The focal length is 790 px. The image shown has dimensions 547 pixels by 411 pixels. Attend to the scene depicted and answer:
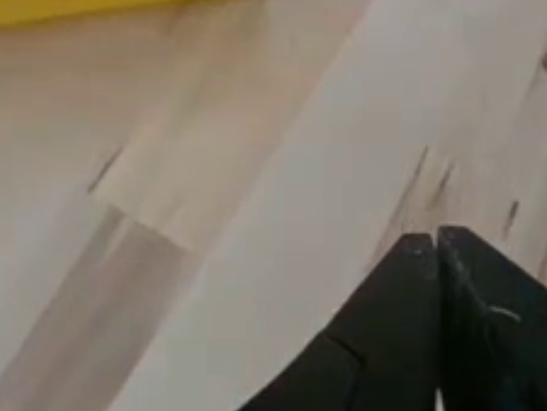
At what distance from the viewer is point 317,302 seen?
241 mm

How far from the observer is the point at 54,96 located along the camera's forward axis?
0.251m

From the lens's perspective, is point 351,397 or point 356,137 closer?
point 351,397

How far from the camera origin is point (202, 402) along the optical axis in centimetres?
22.1

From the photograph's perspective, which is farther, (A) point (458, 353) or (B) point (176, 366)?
(B) point (176, 366)

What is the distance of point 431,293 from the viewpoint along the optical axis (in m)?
0.083

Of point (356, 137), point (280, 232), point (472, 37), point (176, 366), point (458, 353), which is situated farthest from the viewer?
point (472, 37)

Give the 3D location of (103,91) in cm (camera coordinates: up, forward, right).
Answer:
(3.7, 25.5, -5.3)

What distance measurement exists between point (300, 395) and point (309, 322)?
0.175m

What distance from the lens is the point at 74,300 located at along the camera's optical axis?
225 millimetres

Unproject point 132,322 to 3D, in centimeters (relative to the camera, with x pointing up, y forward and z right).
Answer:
(-3.1, 22.6, -3.8)

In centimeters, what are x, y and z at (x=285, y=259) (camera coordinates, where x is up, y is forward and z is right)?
(-1.6, 24.5, 0.4)

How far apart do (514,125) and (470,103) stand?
0.062 feet

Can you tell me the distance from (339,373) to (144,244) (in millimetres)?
175

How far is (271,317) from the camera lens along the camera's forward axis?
0.773ft

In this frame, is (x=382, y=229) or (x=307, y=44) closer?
(x=382, y=229)

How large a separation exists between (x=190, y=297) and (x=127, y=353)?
0.075ft

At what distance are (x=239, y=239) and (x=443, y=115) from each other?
9.3 centimetres

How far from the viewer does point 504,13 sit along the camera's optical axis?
31.6 cm

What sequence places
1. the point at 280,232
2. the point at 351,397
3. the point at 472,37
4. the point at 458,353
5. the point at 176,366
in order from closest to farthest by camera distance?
the point at 351,397 < the point at 458,353 < the point at 176,366 < the point at 280,232 < the point at 472,37

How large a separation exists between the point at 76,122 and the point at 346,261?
93mm

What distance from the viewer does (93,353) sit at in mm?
220

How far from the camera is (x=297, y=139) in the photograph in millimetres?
264
